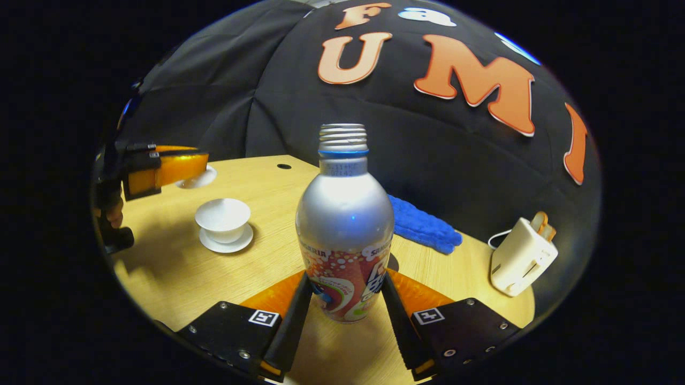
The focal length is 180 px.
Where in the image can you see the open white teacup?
(223, 215)

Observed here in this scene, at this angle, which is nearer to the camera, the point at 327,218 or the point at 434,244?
the point at 327,218

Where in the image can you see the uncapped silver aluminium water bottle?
(345, 213)

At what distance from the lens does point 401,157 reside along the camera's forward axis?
45.3 centimetres

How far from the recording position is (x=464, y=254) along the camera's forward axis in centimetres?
31.8

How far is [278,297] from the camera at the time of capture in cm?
9.0

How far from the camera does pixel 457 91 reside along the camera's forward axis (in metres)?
0.28

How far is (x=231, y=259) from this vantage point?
18.9 centimetres

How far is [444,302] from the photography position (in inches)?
2.92

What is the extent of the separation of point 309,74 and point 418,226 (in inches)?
25.47

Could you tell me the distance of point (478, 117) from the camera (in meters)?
0.28

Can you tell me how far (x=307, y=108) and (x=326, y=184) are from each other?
57.2cm

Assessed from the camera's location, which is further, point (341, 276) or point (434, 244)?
point (434, 244)

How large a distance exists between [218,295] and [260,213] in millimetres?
209

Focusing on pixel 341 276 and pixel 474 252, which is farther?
pixel 474 252

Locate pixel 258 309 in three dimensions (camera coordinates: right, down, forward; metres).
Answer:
(-0.050, 0.076, 0.073)

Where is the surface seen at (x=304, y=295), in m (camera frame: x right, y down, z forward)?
(-0.028, 0.081, 0.104)

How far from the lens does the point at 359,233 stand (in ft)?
0.25

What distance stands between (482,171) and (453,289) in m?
0.33
